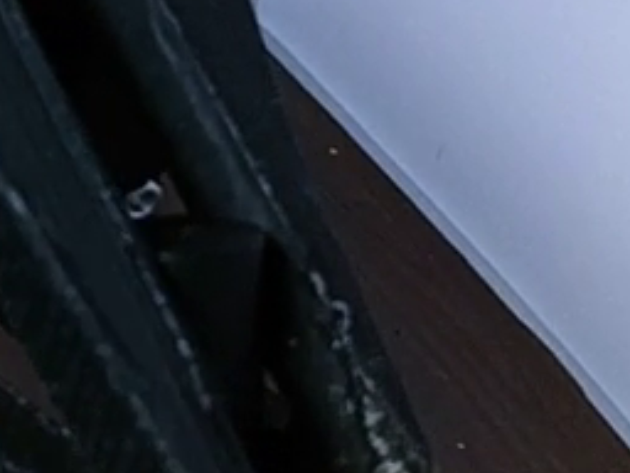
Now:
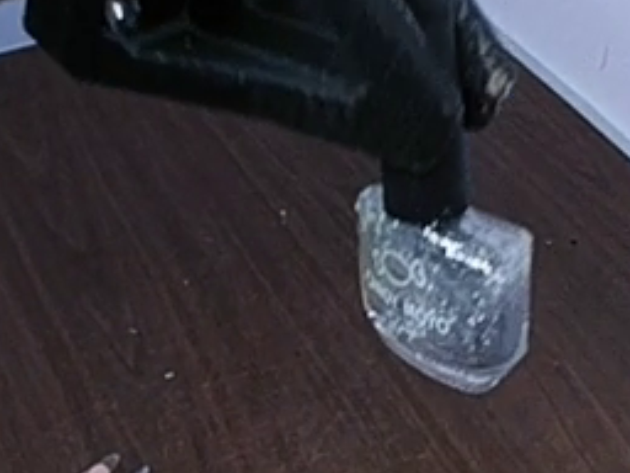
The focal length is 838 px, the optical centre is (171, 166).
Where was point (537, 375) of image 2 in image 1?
hidden
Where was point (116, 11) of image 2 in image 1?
moved
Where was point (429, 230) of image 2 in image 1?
moved
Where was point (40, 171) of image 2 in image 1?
out of view
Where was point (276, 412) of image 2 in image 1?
out of view
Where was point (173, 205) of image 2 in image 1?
hidden
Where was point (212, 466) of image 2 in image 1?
out of view
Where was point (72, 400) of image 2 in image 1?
out of view
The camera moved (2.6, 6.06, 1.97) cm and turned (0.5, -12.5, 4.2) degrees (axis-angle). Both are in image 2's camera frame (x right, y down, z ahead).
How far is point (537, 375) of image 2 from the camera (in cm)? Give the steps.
Match in image 1: hidden, so can't triangulate
Depth ≈ 46.0 cm
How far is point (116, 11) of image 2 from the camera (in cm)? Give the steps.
Match in image 1: it moved, so can't triangulate
Depth ≈ 15.1 cm
